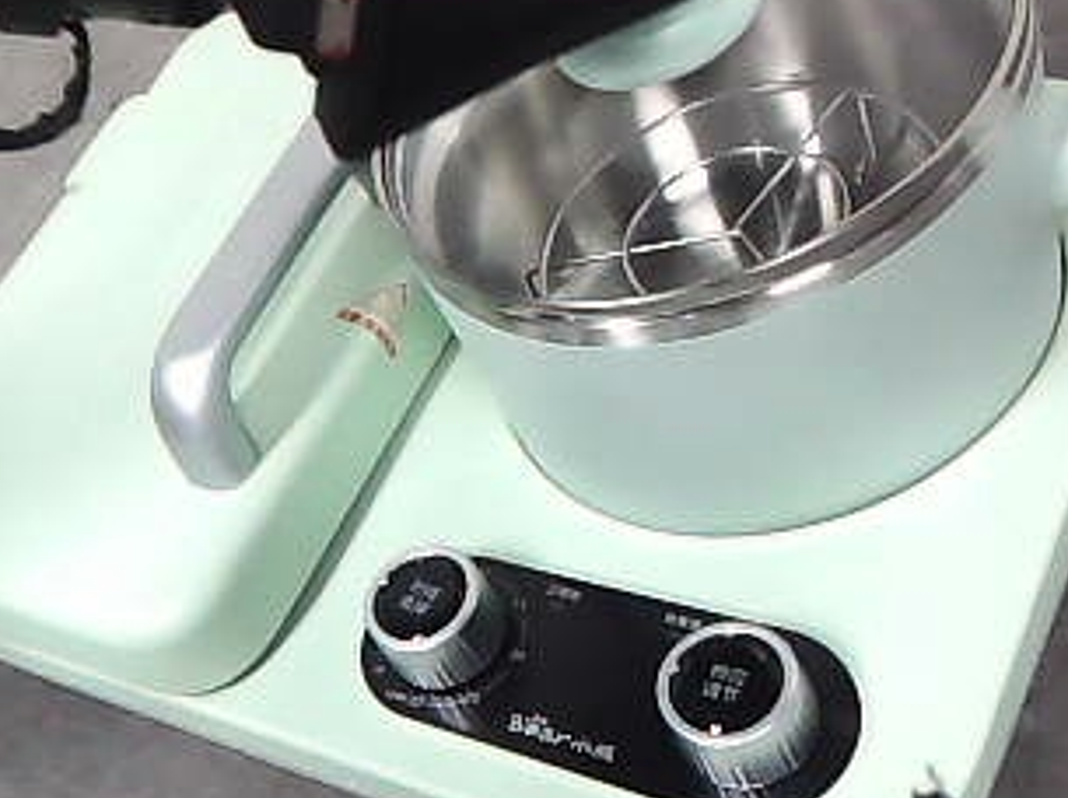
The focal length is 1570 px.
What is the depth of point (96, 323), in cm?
51.3
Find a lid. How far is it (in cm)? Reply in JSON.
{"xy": [576, 215], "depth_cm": 39.7}
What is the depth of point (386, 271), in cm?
47.0
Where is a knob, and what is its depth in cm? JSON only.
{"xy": [435, 610], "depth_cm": 40.7}
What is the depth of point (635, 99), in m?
0.382
